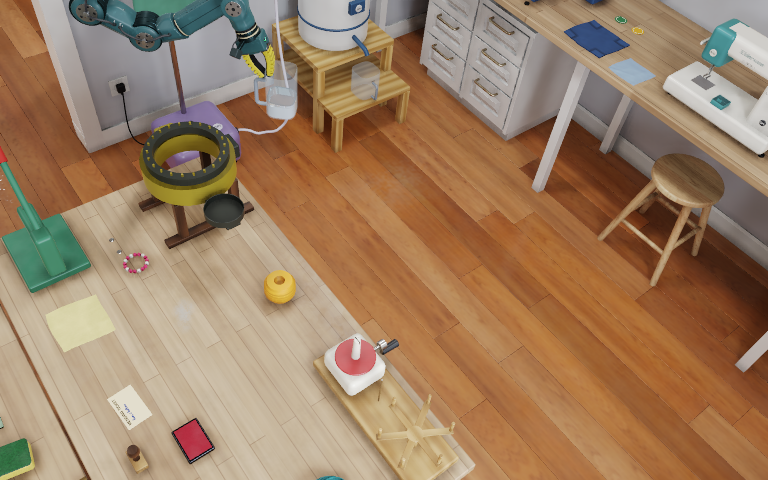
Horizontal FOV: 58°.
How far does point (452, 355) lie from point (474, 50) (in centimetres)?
151.9

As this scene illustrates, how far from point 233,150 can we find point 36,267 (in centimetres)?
59.6

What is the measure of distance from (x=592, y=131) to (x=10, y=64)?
3.048 m

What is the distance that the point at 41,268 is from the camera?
1.800m

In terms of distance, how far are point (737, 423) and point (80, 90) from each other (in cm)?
299.3

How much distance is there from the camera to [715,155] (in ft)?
7.829

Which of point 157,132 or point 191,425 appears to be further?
point 157,132

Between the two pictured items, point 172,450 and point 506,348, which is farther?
point 506,348

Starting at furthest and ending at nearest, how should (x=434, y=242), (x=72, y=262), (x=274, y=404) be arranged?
(x=434, y=242) → (x=72, y=262) → (x=274, y=404)

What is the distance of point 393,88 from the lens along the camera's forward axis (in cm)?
335.4

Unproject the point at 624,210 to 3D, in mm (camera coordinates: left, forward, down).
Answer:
(-1045, 2987, -128)

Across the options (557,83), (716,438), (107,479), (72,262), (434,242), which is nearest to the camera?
(107,479)

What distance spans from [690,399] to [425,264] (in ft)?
3.845

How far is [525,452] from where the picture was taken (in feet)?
8.097

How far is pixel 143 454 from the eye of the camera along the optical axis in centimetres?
154.1

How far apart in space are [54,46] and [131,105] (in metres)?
0.485

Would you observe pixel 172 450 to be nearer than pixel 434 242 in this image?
Yes

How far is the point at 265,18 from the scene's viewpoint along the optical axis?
3338mm

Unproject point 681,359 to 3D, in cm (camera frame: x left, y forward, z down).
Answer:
(-120.2, 277.7, 48.3)

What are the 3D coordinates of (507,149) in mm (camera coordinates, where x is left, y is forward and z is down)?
(-626, 3483, -459)

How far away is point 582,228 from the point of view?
10.447ft

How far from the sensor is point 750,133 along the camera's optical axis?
92.80 inches

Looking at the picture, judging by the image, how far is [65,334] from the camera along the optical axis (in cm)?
171.2
